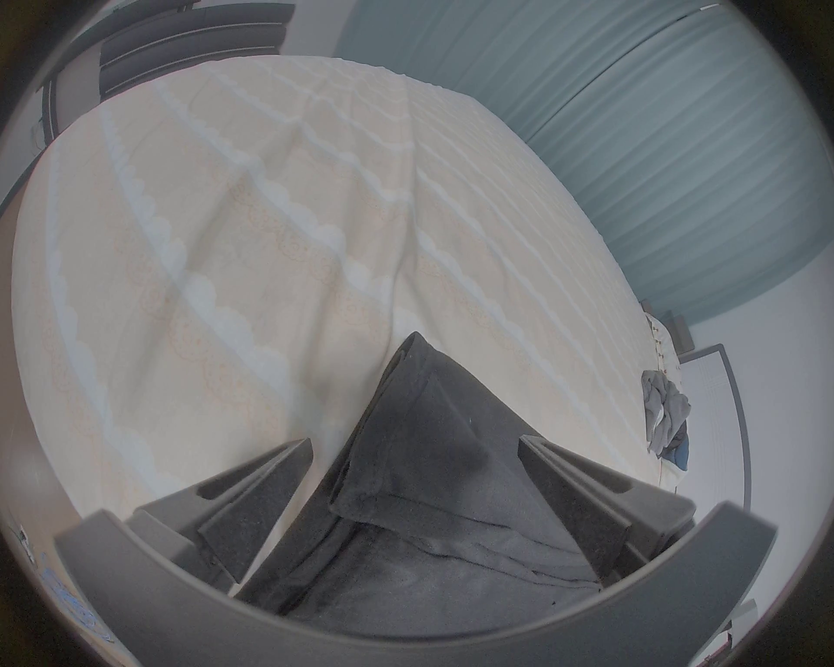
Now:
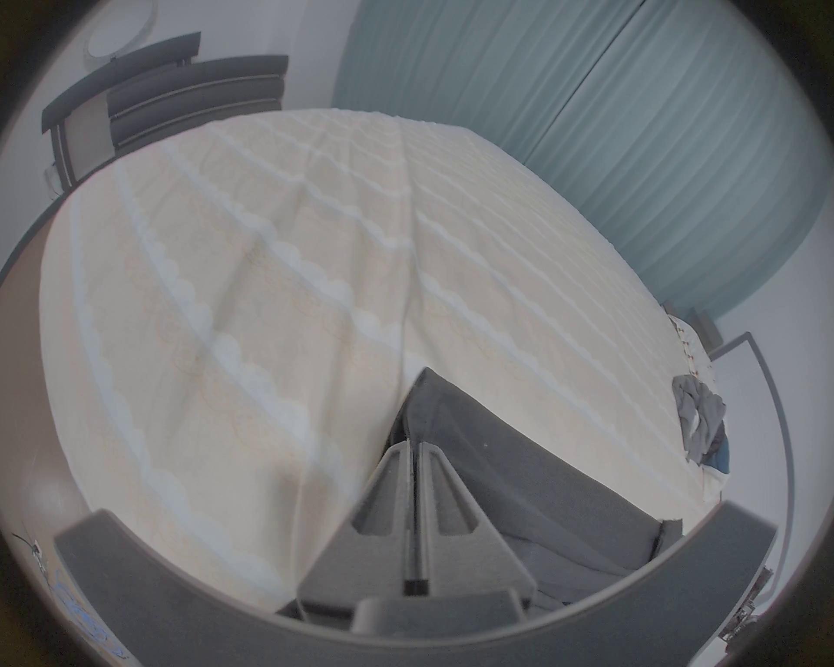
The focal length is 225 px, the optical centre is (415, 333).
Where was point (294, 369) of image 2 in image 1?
[275, 315]
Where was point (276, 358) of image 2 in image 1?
[256, 302]
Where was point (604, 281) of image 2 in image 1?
[591, 269]
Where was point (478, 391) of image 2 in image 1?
[466, 356]
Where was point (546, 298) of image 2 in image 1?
[536, 274]
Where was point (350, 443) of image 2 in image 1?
[332, 399]
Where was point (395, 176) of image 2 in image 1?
[396, 130]
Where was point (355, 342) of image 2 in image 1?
[343, 291]
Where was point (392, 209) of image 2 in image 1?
[391, 162]
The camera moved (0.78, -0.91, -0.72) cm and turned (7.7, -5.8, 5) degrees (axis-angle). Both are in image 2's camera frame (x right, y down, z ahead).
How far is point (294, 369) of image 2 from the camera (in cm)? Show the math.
In image 1: (275, 315)
Lens distortion: too large to triangulate
Estimated depth ≈ 11.7 cm
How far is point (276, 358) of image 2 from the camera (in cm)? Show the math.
In image 1: (256, 302)
Lens distortion: too large to triangulate
Estimated depth ≈ 11.6 cm
